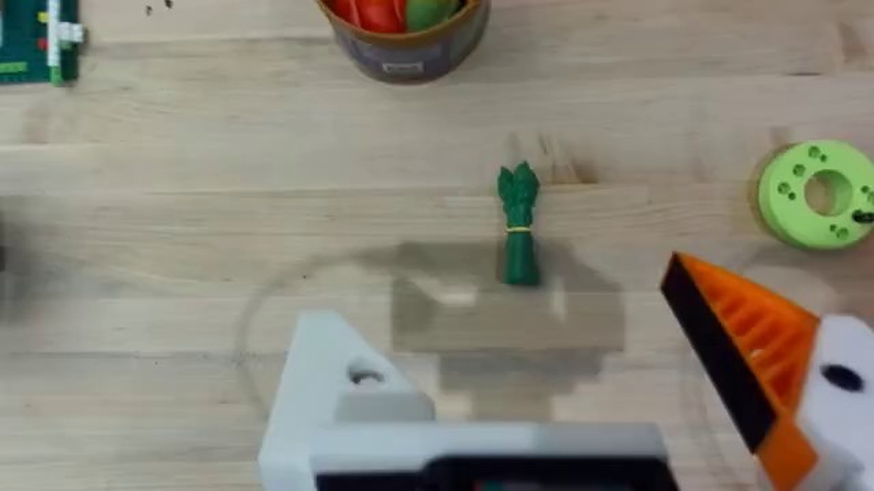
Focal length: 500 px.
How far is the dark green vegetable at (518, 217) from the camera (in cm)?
40.1
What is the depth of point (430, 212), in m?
0.423
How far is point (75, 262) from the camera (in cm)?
43.3
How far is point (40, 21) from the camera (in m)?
0.441
